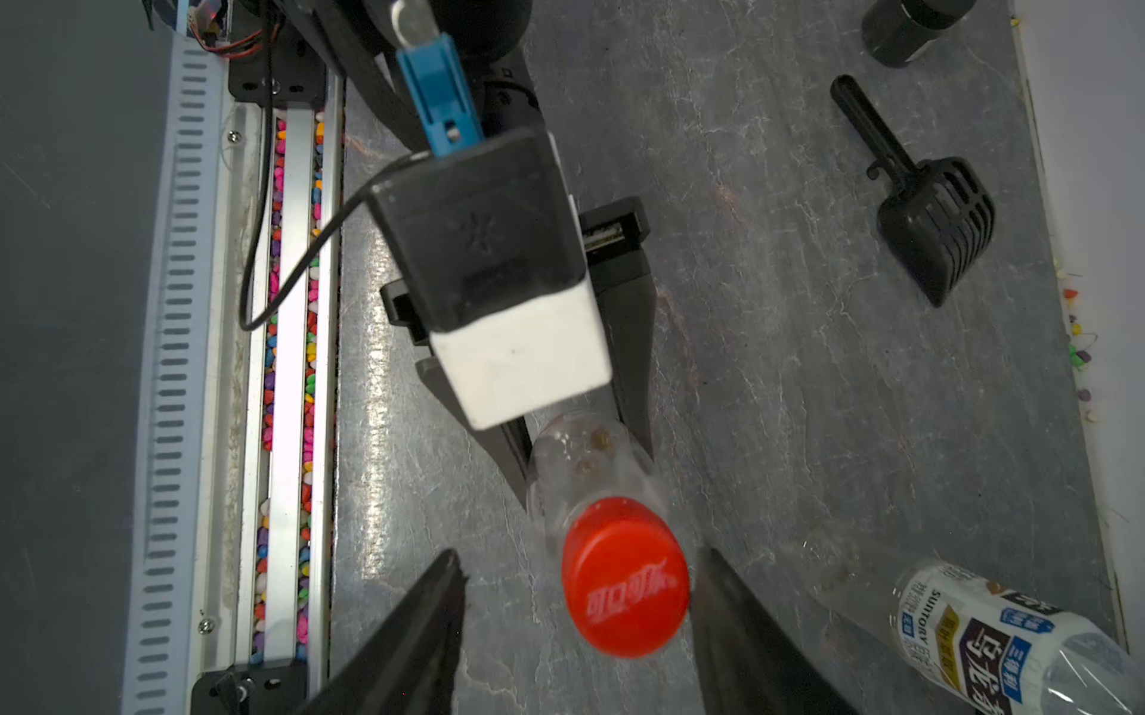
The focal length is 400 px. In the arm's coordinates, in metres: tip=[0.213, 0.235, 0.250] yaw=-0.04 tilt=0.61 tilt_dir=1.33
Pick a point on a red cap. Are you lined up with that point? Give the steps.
Red cap: pixel (624, 576)
Where the gripper would land if it went straight down: (578, 576)
Offset right in the image ≈ 0.009 m
Offset up in the image ≈ 0.003 m
Image right, in the arm's axes = (cos(yaw), sin(yaw)) = (cos(-0.04), sin(-0.04)) = (0.999, -0.040)
Image up, in the arm's axes = (-sin(yaw), cos(yaw)) = (0.040, 0.999)
Move = offset right * image right + offset up * image up = 0.009 * (0.999, -0.040) + 0.003 * (0.040, 0.999) = (0.009, 0.003) m
New position = tip + move = (0.213, 0.235) + (0.009, 0.003) = (0.222, 0.238) m
Length of the move = sqrt(0.009^2 + 0.003^2) = 0.009 m
Lined up (within 0.02 m)? 0.009 < 0.02, so yes
